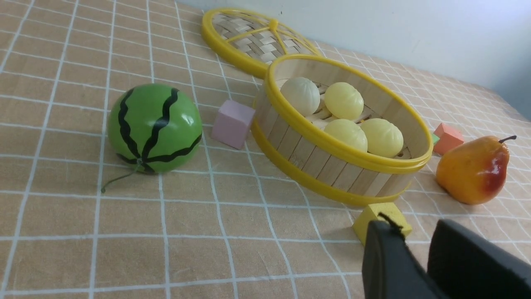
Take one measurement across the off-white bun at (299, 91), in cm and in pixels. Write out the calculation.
Real size ≈ 4.9 cm
Edges: (288, 80), (317, 109)
Size in pixels = sqrt((317 - 288)^2 + (109 - 80)^2) = 41 px
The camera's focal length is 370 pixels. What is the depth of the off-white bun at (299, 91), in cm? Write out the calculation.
Distance = focal length * real size / size in pixels = 370 * 4.9 / 41 = 44.2 cm
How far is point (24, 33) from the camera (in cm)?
41.9
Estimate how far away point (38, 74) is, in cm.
37.6
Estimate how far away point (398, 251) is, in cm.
9.6
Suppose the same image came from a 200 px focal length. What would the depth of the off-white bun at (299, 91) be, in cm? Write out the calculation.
Distance = focal length * real size / size in pixels = 200 * 4.9 / 41 = 23.9 cm
